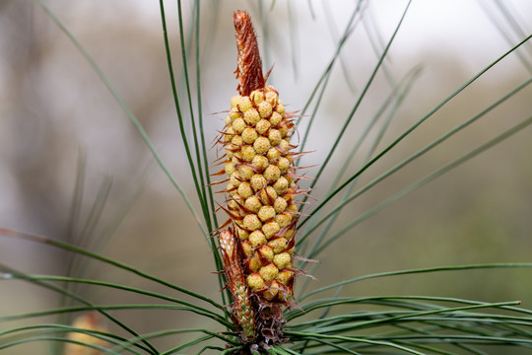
How far away from the viewer does the brown cone tip near [247, 55] sit? Report lengths in cm. Digits only. -> 21.7
What's the real length of the brown cone tip near [247, 55], longest dimension? Report lengths in cm. Digits only. -> 2.6
